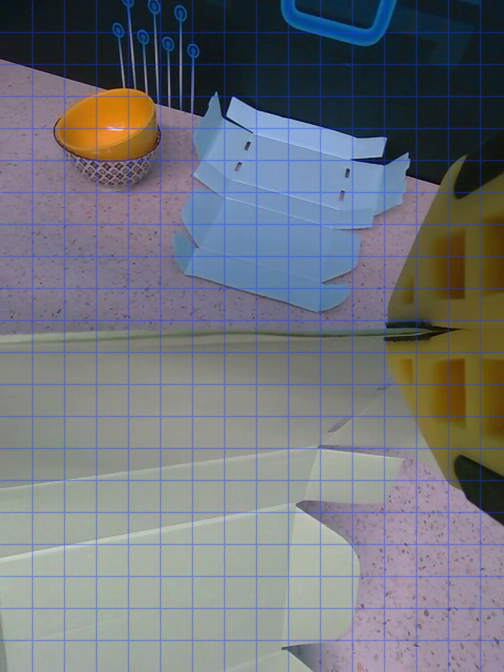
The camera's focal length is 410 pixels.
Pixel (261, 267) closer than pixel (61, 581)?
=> No.
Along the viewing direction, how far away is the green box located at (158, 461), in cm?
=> It's roughly 18.5 cm from the lens.
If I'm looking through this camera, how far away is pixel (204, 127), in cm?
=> Estimated at 52.3 cm.
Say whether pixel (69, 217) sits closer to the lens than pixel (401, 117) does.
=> Yes.
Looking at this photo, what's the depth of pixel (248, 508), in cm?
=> About 21.4 cm.
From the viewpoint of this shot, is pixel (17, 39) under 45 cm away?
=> No.
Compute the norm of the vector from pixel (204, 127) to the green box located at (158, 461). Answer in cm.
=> It comes to 46.7 cm.
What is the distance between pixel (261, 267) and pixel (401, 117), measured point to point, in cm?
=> About 30.8 cm apart.
